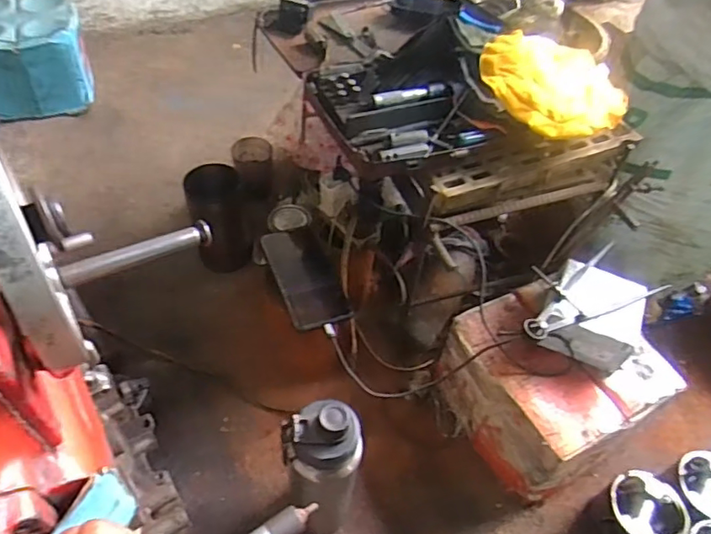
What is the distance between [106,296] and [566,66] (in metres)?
0.761

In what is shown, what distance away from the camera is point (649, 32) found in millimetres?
898

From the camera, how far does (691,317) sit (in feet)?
3.073

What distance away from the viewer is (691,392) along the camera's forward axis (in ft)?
2.918

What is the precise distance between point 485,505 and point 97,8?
140.0 cm

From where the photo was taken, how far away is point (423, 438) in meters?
0.814

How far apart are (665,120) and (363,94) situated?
1.746 feet

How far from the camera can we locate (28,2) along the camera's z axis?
3.883ft

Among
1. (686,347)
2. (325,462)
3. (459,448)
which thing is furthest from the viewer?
(686,347)

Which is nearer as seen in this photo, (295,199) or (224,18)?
(295,199)

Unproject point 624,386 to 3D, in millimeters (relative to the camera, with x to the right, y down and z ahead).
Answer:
(337, 149, 699)

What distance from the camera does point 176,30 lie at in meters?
1.488

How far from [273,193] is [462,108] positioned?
48.6 centimetres

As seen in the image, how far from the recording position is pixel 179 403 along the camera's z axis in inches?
31.85

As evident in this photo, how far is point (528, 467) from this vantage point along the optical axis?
68.5 cm

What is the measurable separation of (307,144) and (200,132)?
31.1 centimetres

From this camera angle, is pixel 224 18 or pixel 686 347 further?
pixel 224 18

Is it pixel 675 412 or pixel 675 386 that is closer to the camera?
pixel 675 386

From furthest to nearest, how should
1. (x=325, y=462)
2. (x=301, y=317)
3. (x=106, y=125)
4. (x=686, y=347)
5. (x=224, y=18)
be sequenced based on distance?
(x=224, y=18) > (x=106, y=125) > (x=686, y=347) > (x=301, y=317) > (x=325, y=462)

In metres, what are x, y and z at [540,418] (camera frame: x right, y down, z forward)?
(0.217, 0.178, 0.654)

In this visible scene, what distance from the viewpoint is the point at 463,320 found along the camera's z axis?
74.5 cm

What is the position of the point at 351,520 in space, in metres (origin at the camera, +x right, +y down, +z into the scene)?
(-0.006, 0.333, 0.724)

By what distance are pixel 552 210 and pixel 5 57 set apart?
3.622 feet
